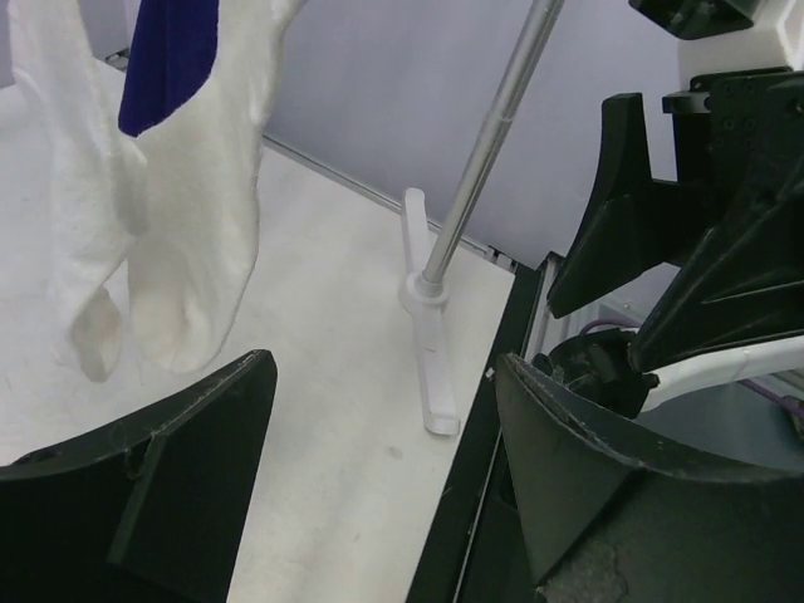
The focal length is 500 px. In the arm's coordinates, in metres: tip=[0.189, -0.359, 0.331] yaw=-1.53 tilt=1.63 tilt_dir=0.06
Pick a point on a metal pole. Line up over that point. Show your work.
Metal pole: at (445, 251)
Going straight down, the gripper lands at: (268, 597)
Gap right in the picture: about 0.116 m
Gap up in the picture: about 0.320 m
Picture right, in the arm's axes = (cos(yaw), sin(yaw)) = (cos(-1.53), sin(-1.53)) = (0.041, -0.999)
Picture up, in the arm's axes = (-sin(yaw), cos(yaw)) = (0.999, 0.041)
Move = gap right * picture right + gap up * picture up = 0.116 * (0.041, -0.999) + 0.320 * (0.999, 0.041) = (0.324, -0.103) m
Goal = tip + move = (0.189, -0.359) + (0.324, -0.103) = (0.513, -0.462) m
Length of the move = sqrt(0.324^2 + (-0.103)^2) = 0.340 m
Lined up to begin with (within 0.02 m)? 0.340 >= 0.02, so no
